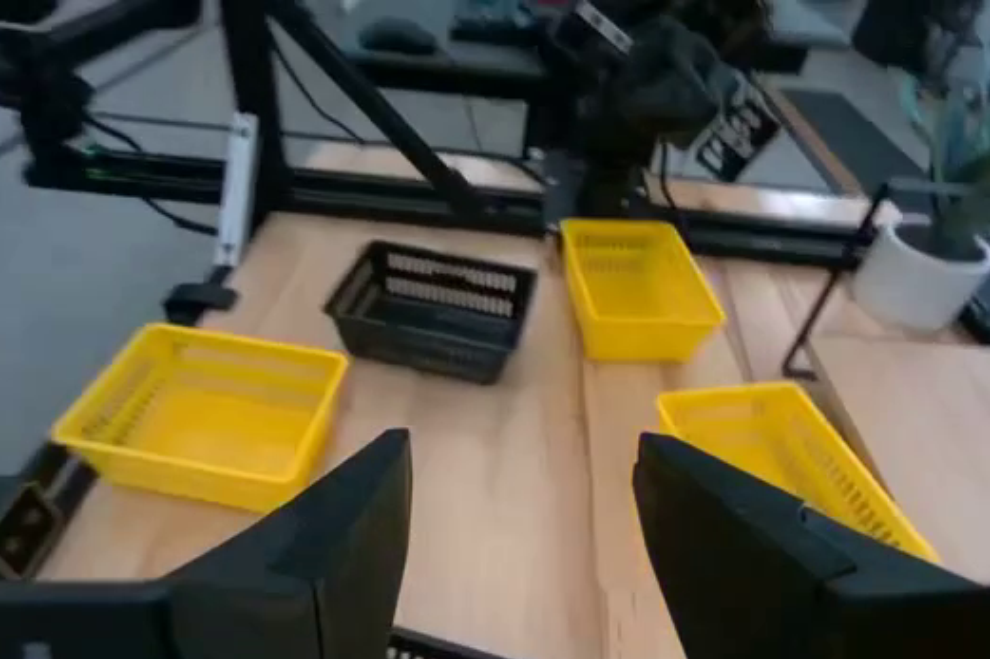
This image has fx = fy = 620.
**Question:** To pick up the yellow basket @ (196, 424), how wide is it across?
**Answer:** 0.154 m

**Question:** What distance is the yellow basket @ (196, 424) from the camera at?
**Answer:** 0.441 m

